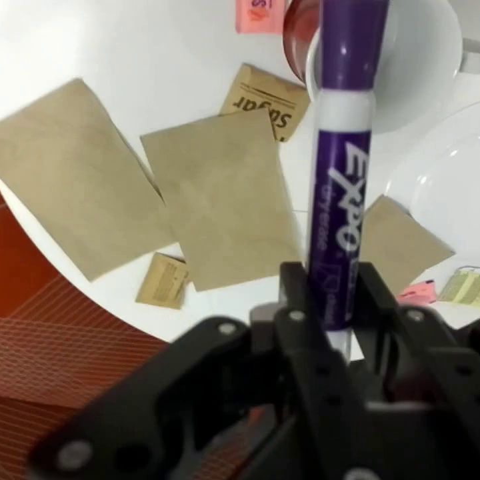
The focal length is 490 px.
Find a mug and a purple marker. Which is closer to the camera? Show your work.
Mug: pixel (427, 52), depth ~ 31.4 cm
Purple marker: pixel (329, 194), depth ~ 14.1 cm
Depths: 14.1 < 31.4
Closer to the camera: purple marker
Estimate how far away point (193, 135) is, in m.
0.396
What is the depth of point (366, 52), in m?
0.125
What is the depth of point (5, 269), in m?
0.735
